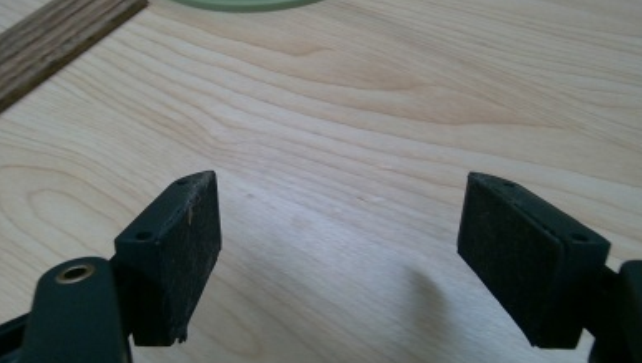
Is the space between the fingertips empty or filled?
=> Empty
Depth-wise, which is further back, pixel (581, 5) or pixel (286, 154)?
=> pixel (581, 5)
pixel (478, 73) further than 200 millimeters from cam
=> No.
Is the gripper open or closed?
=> The gripper is open.
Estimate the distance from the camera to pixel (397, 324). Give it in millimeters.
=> 108
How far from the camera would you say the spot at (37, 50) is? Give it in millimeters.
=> 170
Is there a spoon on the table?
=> No, there is no spoon in view.
